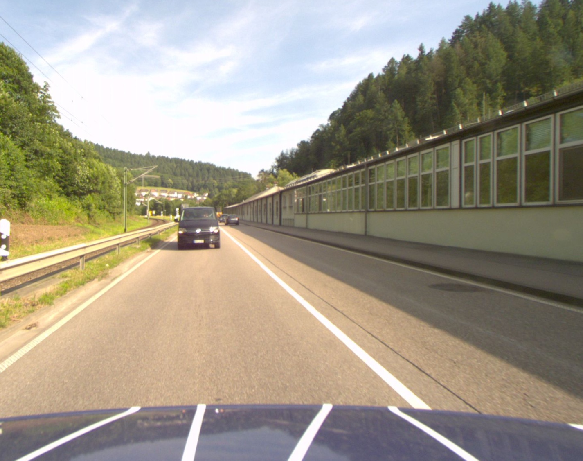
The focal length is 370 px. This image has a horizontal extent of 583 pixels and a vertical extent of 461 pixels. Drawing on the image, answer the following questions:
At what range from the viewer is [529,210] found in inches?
477

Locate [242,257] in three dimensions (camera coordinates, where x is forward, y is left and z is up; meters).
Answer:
(14.17, 2.03, -1.02)

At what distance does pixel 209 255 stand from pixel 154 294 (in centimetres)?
714

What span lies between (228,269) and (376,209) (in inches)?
462

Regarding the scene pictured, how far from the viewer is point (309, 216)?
3360cm

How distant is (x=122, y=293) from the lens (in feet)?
24.4

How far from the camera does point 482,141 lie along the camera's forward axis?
45.3ft

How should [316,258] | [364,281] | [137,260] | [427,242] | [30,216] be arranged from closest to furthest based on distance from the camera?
1. [364,281]
2. [137,260]
3. [316,258]
4. [427,242]
5. [30,216]

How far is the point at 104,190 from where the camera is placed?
181 ft

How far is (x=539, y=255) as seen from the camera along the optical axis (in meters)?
11.9

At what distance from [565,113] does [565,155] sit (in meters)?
1.07

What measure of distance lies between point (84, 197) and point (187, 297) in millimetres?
55168

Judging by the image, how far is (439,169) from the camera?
16.1 m

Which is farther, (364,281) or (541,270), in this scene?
(541,270)

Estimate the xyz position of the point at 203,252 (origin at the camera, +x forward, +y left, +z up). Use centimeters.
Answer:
(1563, 389, -98)

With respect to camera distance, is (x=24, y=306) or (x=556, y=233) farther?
(x=556, y=233)

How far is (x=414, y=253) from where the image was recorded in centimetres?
1424

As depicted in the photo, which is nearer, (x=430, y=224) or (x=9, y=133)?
(x=430, y=224)

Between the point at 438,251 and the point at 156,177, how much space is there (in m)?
35.2

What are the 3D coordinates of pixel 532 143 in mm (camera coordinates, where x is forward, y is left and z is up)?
(12200, -6346, 2439)

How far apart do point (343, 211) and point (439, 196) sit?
393 inches

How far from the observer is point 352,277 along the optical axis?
10069mm

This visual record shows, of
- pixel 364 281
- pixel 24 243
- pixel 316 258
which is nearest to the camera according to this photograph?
pixel 364 281
